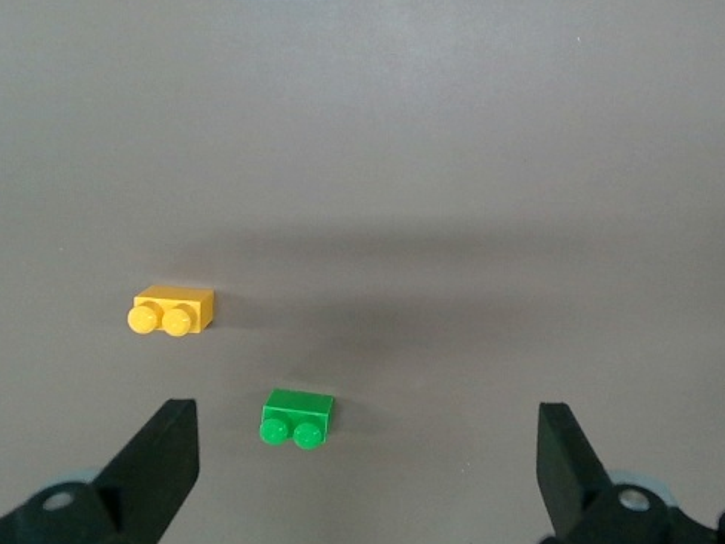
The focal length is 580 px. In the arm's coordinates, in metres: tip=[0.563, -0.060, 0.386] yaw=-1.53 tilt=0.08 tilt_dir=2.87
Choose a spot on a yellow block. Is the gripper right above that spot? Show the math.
Yellow block: pixel (173, 309)
Going straight down, the gripper lands at: (406, 193)
Offset right in the image ≈ -0.215 m
Offset up in the image ≈ -0.096 m
Image right, in the arm's axes = (cos(yaw), sin(yaw)) = (cos(-1.53), sin(-1.53)) = (0.041, -0.999)
Image up, in the arm's axes = (-sin(yaw), cos(yaw)) = (0.999, 0.041)
Move = offset right * image right + offset up * image up = -0.215 * (0.041, -0.999) + (-0.096) * (0.999, 0.041) = (-0.105, 0.211) m
Target = tip + move = (0.563, -0.060) + (-0.105, 0.211) = (0.458, 0.151) m
Distance to move = sqrt((-0.105)^2 + 0.211^2) = 0.236 m
Lined up (within 0.02 m)? 0.236 >= 0.02, so no
